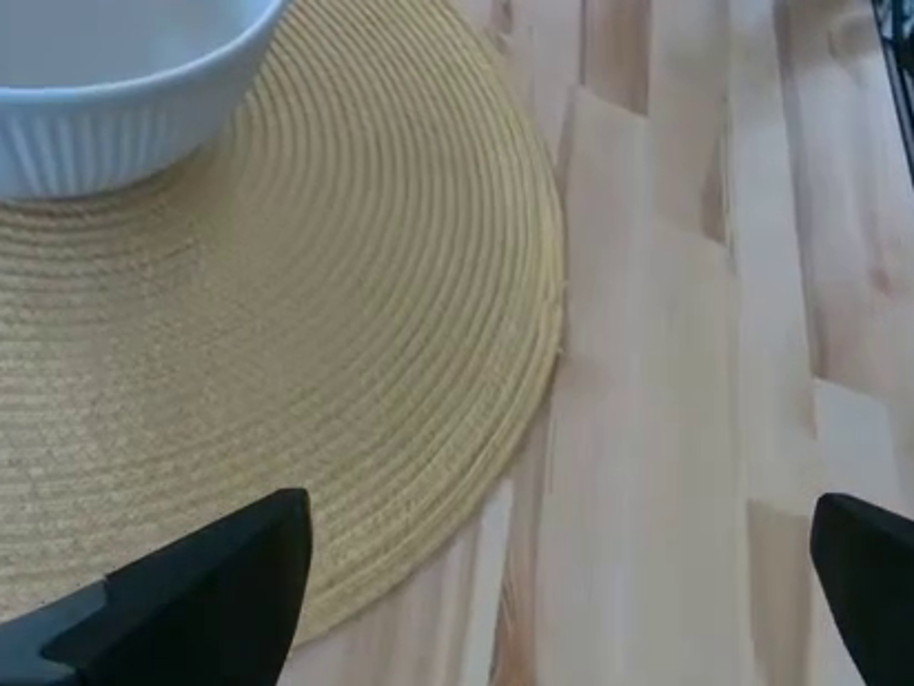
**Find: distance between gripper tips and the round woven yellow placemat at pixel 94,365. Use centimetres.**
16.4 cm

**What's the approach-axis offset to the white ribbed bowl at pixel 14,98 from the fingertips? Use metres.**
0.073 m

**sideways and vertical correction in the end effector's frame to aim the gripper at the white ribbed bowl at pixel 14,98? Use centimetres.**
11.9 cm to the left and 6.6 cm up

